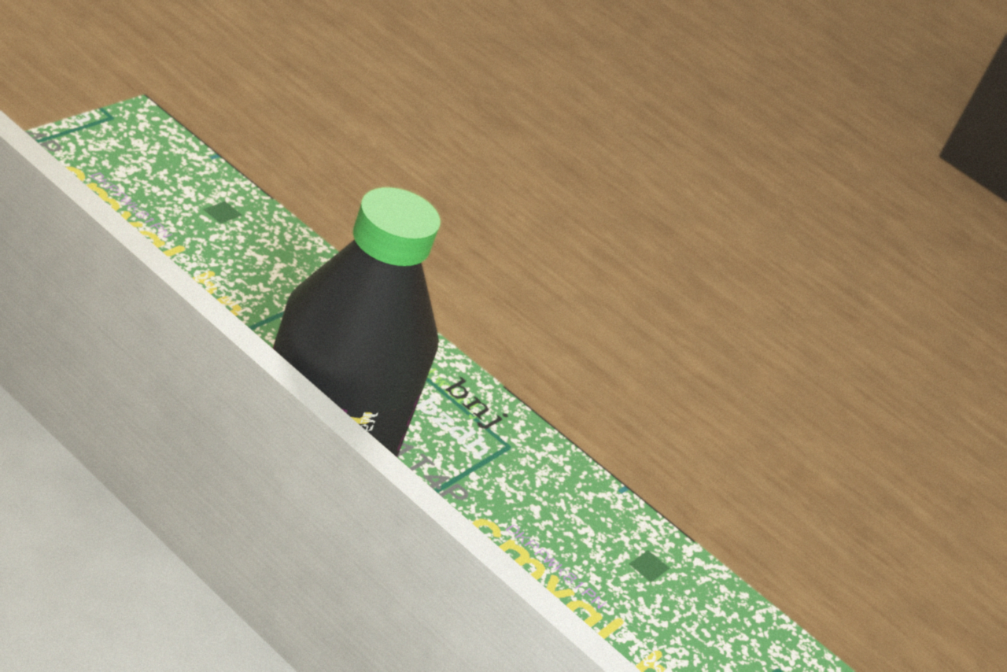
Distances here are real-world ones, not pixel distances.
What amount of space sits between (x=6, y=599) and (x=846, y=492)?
1756 mm

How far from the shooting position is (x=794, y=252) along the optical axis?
2.75 m

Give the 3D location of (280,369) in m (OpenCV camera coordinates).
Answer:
(-0.083, 0.012, 0.681)

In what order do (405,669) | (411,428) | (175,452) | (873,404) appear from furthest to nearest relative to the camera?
(873,404) > (411,428) > (175,452) > (405,669)

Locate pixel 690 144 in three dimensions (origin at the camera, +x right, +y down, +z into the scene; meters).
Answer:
(0.297, -0.304, 2.903)

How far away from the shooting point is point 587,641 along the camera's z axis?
2.043ft

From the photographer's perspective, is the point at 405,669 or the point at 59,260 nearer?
the point at 405,669

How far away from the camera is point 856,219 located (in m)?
2.88

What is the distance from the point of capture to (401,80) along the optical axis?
9.123ft

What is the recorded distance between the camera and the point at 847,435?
96.05 inches

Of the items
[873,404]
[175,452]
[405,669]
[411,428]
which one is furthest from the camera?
[873,404]

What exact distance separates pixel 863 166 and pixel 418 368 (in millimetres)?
2431

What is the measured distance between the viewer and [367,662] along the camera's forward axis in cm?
69.6

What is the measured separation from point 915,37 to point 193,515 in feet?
9.71

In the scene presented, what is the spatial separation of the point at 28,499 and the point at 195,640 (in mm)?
95

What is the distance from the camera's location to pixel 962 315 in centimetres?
276.1

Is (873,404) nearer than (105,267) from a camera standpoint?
No

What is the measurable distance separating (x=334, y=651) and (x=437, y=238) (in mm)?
1805

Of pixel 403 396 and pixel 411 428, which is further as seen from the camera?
pixel 411 428

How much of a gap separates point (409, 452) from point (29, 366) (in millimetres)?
179

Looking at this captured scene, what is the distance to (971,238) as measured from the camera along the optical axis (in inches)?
116.15

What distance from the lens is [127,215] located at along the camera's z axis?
0.92 m

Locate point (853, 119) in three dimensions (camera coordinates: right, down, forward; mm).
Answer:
(601, -373, 3142)
